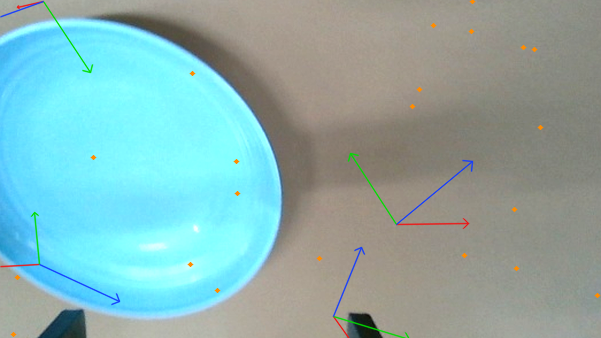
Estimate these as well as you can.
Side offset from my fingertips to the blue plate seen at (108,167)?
74 millimeters to the left

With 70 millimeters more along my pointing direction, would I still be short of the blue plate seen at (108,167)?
yes

